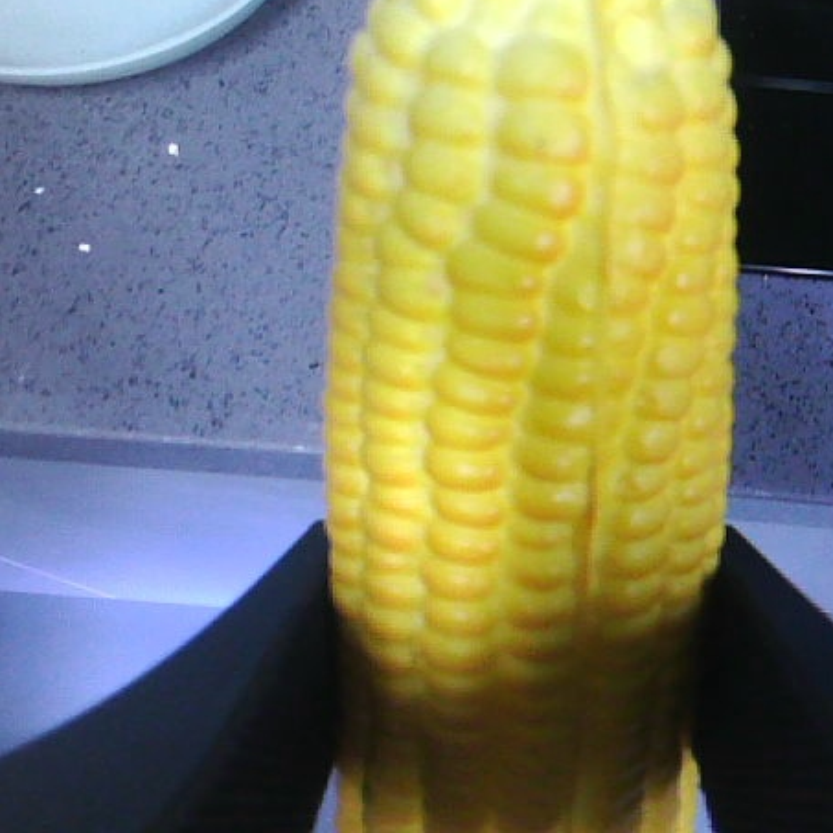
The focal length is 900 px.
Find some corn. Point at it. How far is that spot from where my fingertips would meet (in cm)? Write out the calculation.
Where the fingertips would meet: pixel (530, 587), depth ≈ 12.0 cm
Corn: pixel (534, 280), depth ≈ 8.3 cm
Ahead = object depth - fingertip depth = 8.3 - 12.0 = -3.7 cm
Right of the fingertips ≈ 0.0 cm
Down from the fingertips ≈ -3.8 cm
Total distance = √(ahead² + right² + down²) = √((-3.7)² + 0.0² + (-3.8)²) = 5.3 cm
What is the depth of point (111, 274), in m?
0.33
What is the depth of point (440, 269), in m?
0.08
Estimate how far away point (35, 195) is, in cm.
33.7
